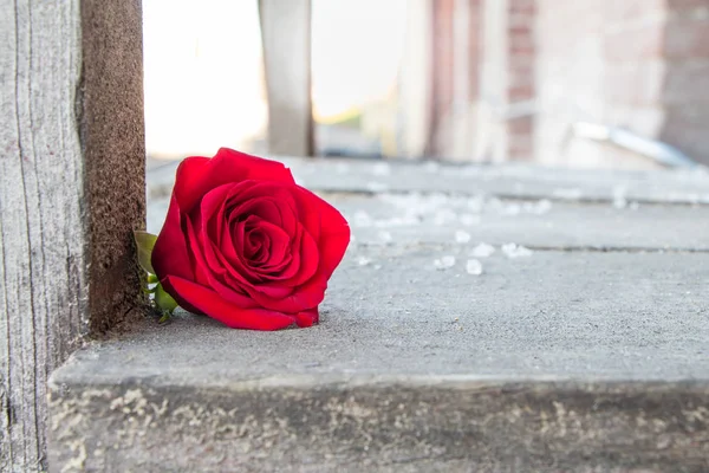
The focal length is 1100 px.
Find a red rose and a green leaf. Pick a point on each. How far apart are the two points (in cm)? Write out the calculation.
Red rose: pixel (248, 243), depth ≈ 44.7 cm
Green leaf: pixel (144, 248), depth ≈ 46.5 cm
Gap in the image plane ≈ 4.6 cm
Depth gap = 46.5 - 44.7 = 1.8 cm
Distance = √(gap in the image plane² + depth gap²) = √(4.6² + 1.8²) = 4.9 cm
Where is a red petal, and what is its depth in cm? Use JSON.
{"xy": [227, 309], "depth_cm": 44.9}
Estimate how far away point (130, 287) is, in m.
0.470
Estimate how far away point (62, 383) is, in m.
0.400
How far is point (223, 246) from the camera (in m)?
0.442
